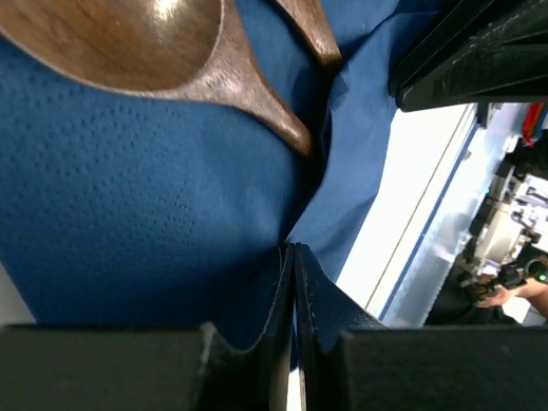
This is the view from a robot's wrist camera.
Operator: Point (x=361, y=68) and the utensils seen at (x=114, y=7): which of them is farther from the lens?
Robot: point (x=361, y=68)
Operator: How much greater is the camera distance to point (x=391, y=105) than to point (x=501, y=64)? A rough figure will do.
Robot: approx. 32 millimeters
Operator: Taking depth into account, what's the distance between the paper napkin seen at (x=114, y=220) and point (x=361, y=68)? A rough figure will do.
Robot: approx. 95 millimeters
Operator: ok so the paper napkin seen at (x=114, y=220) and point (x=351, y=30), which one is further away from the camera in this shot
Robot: point (x=351, y=30)
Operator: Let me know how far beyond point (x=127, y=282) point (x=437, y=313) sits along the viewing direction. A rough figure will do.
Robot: approx. 933 millimeters
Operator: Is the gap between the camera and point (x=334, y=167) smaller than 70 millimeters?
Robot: no
